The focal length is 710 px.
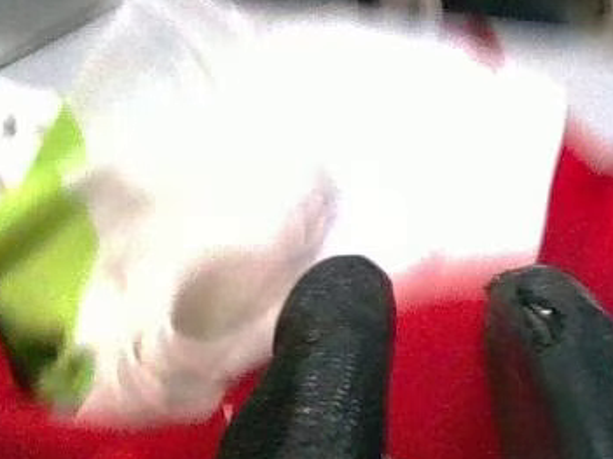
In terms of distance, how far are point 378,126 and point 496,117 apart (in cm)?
2.8

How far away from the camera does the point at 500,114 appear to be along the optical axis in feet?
0.53

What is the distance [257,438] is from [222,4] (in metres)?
0.15

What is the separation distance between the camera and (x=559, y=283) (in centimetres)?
8.1

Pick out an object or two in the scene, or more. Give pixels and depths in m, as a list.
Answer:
- white garment (346, 192): 0.154 m

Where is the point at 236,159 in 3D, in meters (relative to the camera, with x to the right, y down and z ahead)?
(-0.016, -0.015, 0.164)

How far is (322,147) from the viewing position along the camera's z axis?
16.3cm

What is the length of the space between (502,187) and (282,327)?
0.08m

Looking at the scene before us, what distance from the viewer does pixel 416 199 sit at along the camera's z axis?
0.490 feet

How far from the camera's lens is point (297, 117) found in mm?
171

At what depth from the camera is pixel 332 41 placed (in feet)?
0.61

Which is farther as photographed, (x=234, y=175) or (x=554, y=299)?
(x=234, y=175)

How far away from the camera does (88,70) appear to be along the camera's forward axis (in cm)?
19.2

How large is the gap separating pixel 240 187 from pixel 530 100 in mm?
70

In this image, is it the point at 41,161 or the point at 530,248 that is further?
the point at 41,161

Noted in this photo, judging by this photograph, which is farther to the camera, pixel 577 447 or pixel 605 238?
pixel 605 238

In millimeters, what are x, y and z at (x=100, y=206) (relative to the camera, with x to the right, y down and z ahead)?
(-49, -5, 176)

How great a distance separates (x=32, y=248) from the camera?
18.6 cm
